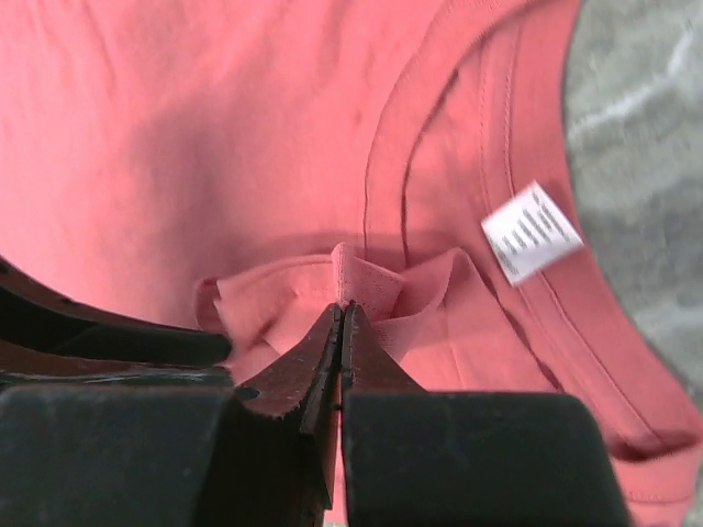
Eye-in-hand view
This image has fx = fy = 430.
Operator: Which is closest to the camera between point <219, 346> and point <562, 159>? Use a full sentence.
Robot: The nearer to the camera, of point <219, 346> and point <562, 159>, is point <562, 159>.
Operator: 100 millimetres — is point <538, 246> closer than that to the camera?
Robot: no
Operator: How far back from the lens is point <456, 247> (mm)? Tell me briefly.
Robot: The distance from the camera to point <456, 247> is 173 millimetres.
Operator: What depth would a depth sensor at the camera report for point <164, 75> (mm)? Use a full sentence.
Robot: The distance from the camera to point <164, 75> comes out to 221 millimetres.
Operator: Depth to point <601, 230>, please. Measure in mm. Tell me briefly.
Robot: Along the camera's viewing axis, point <601, 230> is 150 millimetres out.
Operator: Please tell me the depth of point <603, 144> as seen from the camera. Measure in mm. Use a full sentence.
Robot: From the look of it, point <603, 144> is 143 millimetres from the camera.
